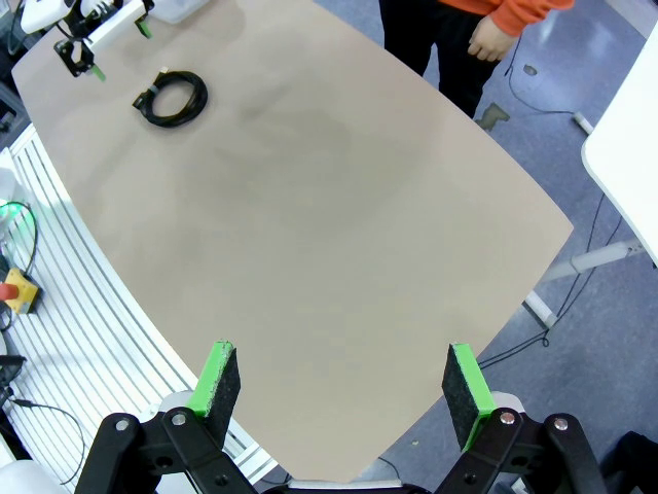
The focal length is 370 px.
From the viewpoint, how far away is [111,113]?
0.579 metres

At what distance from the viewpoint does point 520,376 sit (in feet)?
4.461

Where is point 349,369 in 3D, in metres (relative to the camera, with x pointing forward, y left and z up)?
(0.501, -0.026, -0.158)

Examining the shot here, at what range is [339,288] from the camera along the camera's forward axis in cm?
52.2

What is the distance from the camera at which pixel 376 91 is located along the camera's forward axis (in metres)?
0.583

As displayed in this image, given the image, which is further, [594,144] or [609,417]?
[609,417]

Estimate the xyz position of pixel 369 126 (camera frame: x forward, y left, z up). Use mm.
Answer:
(570, -63, 209)

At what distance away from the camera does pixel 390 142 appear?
1.853ft

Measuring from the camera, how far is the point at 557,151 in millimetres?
1555

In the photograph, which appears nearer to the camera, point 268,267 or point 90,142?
point 268,267

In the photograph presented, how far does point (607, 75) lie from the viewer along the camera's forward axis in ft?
5.442

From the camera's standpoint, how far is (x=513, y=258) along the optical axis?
531mm

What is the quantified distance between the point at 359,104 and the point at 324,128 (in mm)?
74

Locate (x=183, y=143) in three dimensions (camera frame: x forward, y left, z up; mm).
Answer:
(564, 243, 187)

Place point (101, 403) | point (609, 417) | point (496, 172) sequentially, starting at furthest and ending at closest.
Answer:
1. point (609, 417)
2. point (101, 403)
3. point (496, 172)

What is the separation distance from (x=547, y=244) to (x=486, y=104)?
1352 mm

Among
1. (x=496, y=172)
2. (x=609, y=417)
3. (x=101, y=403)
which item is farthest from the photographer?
(x=609, y=417)

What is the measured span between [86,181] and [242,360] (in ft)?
1.377

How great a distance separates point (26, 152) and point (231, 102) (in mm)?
668

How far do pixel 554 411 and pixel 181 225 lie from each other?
63.62 inches

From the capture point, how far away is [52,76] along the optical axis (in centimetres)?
60.5

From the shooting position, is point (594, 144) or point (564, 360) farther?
point (564, 360)

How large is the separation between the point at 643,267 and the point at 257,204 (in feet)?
6.438
